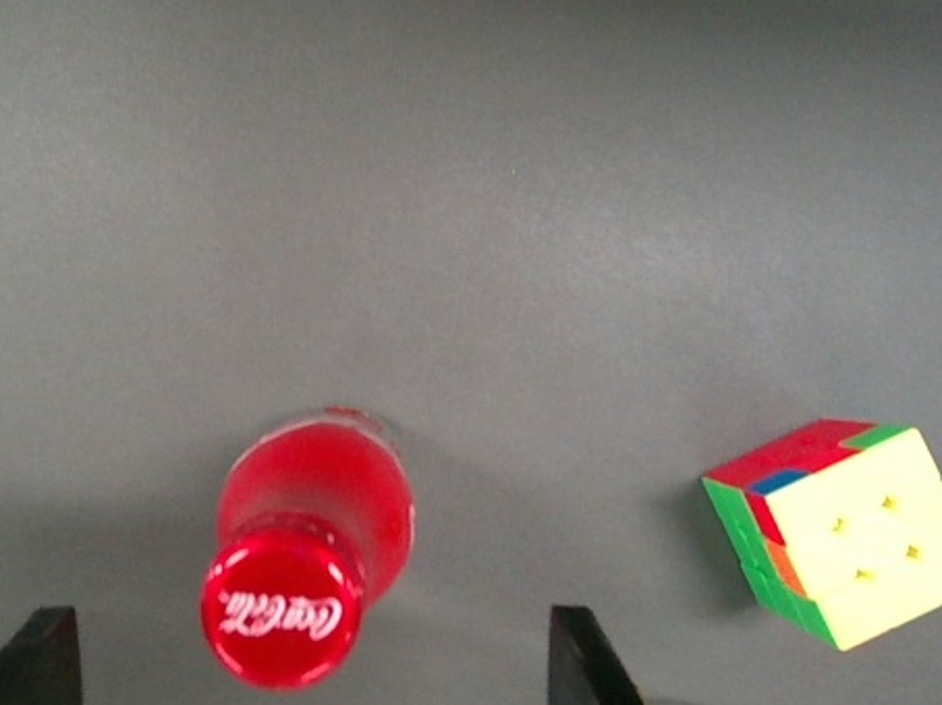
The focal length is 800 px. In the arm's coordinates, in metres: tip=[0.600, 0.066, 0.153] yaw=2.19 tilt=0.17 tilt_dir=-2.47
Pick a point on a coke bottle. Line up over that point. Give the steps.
Coke bottle: pixel (297, 562)
Where the gripper would land: (306, 621)
Error right in the picture ≈ 0.000 m
Error up in the picture ≈ 0.015 m
Picture right, in the arm's axes = (cos(yaw), sin(yaw)) = (cos(2.19), sin(2.19)) = (-0.580, 0.814)
Picture up, in the arm's axes = (-sin(yaw), cos(yaw)) = (-0.814, -0.580)
Move = error right × picture right + error up × picture up = 0.000 × (-0.580, 0.814) + 0.015 × (-0.814, -0.580) = (-0.012, -0.009) m
Target = tip + move = (0.600, 0.066) + (-0.012, -0.009) = (0.588, 0.057) m
Length of the move = √((-0.012)² + (-0.009)²) = 0.015 m
Already lined up (within 0.02 m)? 0.015 < 0.02, so yes
